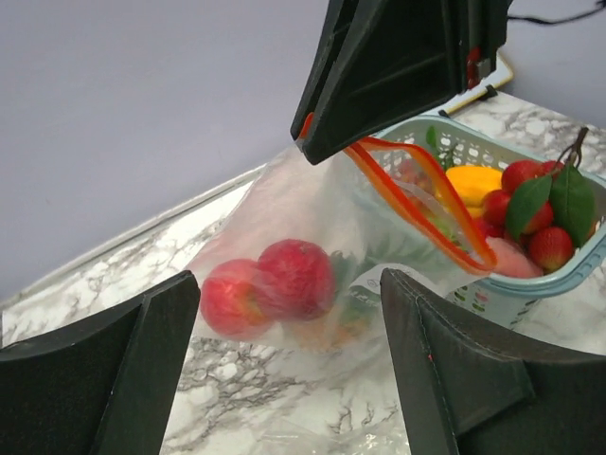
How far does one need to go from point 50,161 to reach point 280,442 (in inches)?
21.59

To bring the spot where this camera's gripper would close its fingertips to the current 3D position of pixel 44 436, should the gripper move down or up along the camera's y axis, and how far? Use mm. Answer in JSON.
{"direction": "down", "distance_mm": 17}

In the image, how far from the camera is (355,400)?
1.468 ft

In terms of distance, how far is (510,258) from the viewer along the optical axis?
14.42 inches

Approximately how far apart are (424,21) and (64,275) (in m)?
0.735

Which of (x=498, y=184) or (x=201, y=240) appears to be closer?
(x=498, y=184)

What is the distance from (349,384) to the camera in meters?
0.462

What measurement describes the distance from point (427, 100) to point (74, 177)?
0.635 metres

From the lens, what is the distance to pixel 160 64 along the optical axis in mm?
597

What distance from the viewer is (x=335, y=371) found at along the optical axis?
0.476 m

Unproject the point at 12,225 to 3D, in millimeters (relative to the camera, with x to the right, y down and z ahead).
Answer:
(-492, -12, 614)

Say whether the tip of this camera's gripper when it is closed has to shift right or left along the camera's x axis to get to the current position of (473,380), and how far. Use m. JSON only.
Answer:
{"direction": "right", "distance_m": 0.040}

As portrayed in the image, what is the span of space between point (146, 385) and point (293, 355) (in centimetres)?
41.9

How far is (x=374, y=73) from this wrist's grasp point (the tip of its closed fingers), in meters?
0.103

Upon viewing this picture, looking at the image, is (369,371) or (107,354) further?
(369,371)

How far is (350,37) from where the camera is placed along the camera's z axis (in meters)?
0.161

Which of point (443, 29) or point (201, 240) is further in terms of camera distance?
point (201, 240)

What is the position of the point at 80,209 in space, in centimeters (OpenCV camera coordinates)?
(-40.6, -4.1, 66.0)

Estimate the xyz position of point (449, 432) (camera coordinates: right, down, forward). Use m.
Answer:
(0.033, 0.046, 0.084)

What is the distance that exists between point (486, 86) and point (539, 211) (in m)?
0.576

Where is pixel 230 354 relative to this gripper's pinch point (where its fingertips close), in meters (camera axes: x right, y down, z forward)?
(-0.098, 0.152, 0.366)

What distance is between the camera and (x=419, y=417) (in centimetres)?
10.5

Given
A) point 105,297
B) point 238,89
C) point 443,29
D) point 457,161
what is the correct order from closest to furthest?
point 443,29
point 457,161
point 105,297
point 238,89

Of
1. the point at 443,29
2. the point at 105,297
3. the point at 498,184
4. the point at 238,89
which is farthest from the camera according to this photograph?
the point at 238,89

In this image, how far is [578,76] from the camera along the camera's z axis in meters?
0.737

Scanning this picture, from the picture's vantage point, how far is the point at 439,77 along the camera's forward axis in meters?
0.179

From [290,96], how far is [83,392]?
2.475 ft
